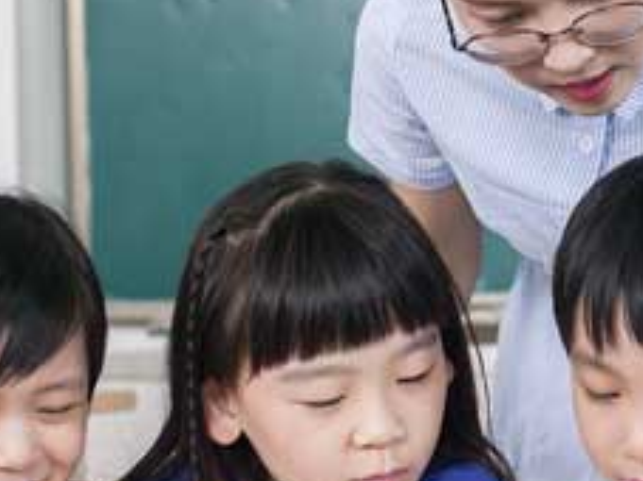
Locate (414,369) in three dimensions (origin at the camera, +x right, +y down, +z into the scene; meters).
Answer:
(0.07, 0.10, 1.63)

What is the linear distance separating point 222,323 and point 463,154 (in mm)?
301

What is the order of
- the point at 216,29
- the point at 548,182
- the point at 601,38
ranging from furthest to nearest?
1. the point at 216,29
2. the point at 548,182
3. the point at 601,38

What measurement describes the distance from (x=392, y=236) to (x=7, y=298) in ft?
1.06

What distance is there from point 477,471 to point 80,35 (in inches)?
68.0

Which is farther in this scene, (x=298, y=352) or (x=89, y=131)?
(x=89, y=131)

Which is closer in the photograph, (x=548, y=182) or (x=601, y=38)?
(x=601, y=38)

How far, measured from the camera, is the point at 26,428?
1.71m

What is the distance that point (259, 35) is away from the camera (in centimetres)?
313

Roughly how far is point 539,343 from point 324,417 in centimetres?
38

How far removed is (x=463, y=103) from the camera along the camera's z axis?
1832mm

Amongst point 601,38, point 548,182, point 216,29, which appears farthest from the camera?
point 216,29

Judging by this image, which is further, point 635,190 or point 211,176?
point 211,176

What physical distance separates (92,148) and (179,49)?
0.69 feet

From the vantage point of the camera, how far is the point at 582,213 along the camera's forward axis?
163 cm

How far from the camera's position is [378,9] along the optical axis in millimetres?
1883

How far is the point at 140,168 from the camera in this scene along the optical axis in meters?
3.20

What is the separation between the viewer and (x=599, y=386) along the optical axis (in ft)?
5.10

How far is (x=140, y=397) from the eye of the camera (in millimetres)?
3125

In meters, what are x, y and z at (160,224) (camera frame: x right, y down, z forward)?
(-0.25, -0.02, 3.19)

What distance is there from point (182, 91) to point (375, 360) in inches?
63.3

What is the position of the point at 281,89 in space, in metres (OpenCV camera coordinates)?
(-0.06, -0.23, 3.12)

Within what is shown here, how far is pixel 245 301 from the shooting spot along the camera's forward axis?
1666mm
